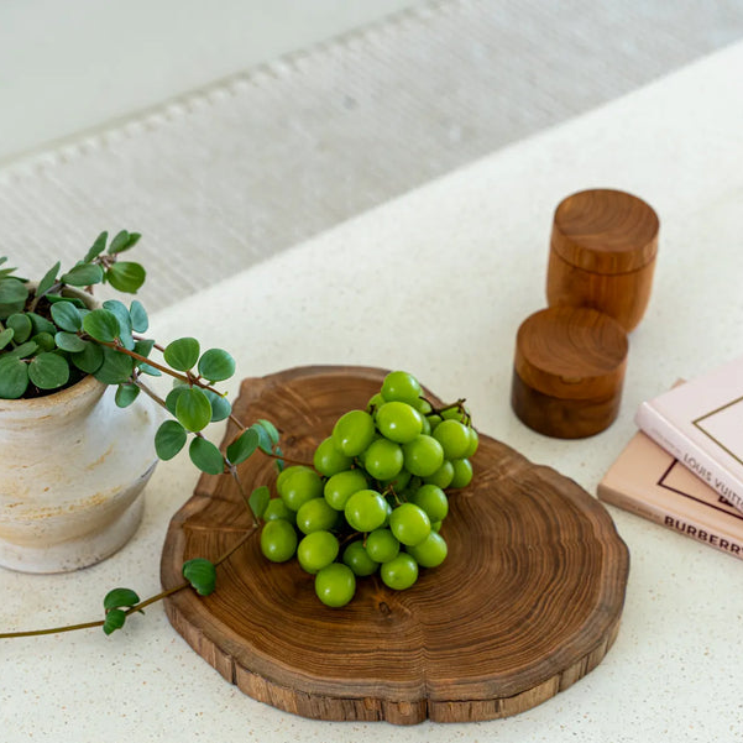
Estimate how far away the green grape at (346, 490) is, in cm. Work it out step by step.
Opposite edges: (327, 503), (361, 471)
Physical size ≈ 3.0 cm
Size in the image = √((361 − 327)² + (503 − 471)²) = 47 px
Focal length ≈ 1200 px
Depth = focal length × physical size ÷ size in the image = 1200 × 3.0 ÷ 47 = 76.6 cm
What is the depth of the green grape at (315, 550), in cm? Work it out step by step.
Opposite edges: (315, 531), (315, 574)
Physical size ≈ 2.8 cm
Size in the image = 574 − 531 = 43 px
Depth = focal length × physical size ÷ size in the image = 1200 × 2.8 ÷ 43 = 78.1 cm
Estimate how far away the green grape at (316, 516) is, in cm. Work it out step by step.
Opposite edges: (295, 516), (338, 516)
Physical size ≈ 2.8 cm
Size in the image = 338 − 295 = 43 px
Depth = focal length × physical size ÷ size in the image = 1200 × 2.8 ÷ 43 = 78.1 cm
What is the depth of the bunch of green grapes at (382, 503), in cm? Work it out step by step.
Opposite edges: (280, 563), (461, 401)
Physical size ≈ 16.0 cm
Size in the image = √((461 − 280)² + (563 − 401)²) = 243 px
Depth = focal length × physical size ÷ size in the image = 1200 × 16.0 ÷ 243 = 79.0 cm
